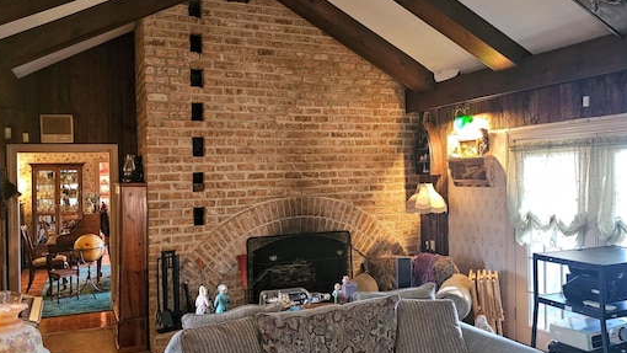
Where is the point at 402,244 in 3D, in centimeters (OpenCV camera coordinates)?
(102, 77, 559)

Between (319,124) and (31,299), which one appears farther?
(319,124)

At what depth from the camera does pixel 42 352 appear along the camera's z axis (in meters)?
1.79

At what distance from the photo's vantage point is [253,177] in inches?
195

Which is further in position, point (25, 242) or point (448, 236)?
point (25, 242)

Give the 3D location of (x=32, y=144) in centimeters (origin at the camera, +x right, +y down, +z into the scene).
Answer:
(-297, -34, 515)

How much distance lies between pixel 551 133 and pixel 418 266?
1810 mm

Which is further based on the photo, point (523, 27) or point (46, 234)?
point (46, 234)

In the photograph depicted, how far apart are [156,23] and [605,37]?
373 cm

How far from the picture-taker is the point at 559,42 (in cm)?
372

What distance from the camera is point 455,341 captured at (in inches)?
112

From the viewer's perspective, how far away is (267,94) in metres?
5.00

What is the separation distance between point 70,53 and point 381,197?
12.1 feet

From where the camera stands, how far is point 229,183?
15.9ft

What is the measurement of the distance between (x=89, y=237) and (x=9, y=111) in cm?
266

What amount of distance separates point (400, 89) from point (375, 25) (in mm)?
1022

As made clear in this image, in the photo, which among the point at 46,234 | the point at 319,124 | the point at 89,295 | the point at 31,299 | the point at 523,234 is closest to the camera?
the point at 31,299

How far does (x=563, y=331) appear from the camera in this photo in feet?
10.9

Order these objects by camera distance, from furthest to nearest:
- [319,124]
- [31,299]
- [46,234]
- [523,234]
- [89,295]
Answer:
[46,234] → [89,295] → [319,124] → [523,234] → [31,299]

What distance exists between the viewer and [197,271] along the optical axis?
4696 millimetres

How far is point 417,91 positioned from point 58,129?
3.90 metres

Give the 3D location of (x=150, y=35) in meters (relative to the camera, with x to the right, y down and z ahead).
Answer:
(-1.52, -1.32, 4.51)

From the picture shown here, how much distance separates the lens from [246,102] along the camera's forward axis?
4.91m
